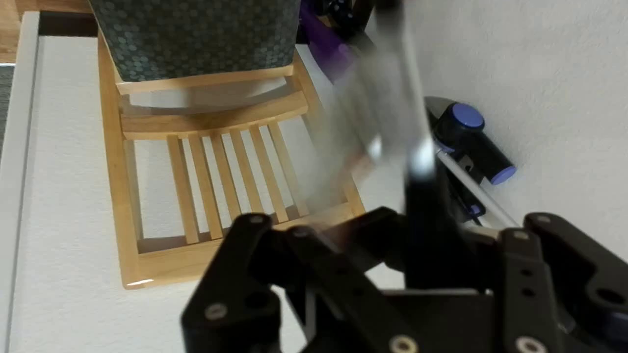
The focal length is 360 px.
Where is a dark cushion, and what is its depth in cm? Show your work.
Pixel: (173, 38)
Edges: (106, 40), (295, 40)
Apparent span = 295 − 106 = 189 px
True span ≈ 38.3 cm
Distance = focal length × true span / apparent span = 360 × 38.3 / 189 = 73.0 cm
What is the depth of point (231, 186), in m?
0.780
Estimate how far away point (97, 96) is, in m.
0.877
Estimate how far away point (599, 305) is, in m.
0.096
